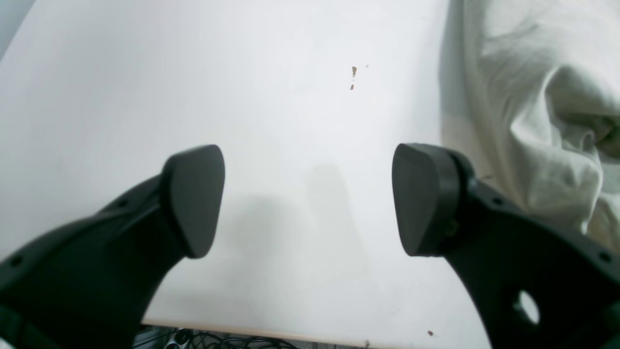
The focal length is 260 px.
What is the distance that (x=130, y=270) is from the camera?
65 mm

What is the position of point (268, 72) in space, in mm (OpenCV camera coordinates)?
(-40, -90, 224)

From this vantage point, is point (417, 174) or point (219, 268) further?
point (219, 268)

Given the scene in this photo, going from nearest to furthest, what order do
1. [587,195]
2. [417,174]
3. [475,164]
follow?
[417,174] < [587,195] < [475,164]

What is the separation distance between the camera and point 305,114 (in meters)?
0.21

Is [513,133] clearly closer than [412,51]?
Yes

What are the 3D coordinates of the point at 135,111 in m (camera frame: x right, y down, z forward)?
(-0.160, -0.059, 0.233)

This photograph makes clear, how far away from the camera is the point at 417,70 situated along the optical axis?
7.96 inches

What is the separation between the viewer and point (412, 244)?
0.275 feet

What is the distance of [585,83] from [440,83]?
0.08 meters

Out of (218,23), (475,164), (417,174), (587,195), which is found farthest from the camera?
(218,23)

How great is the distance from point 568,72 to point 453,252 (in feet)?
0.46

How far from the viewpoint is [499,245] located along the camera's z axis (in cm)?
6.4

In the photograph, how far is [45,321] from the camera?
4.7cm

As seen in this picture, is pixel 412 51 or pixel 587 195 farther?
pixel 412 51

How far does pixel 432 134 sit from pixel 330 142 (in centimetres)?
7.2

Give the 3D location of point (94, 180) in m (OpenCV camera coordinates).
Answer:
(-0.184, 0.003, 0.217)

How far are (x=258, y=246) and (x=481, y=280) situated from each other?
13.8 cm

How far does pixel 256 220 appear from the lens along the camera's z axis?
0.604 feet

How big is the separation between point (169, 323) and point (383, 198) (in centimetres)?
16.5

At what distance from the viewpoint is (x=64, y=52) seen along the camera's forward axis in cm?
27.4

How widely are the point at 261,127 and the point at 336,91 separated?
66mm

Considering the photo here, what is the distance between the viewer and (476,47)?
0.18m
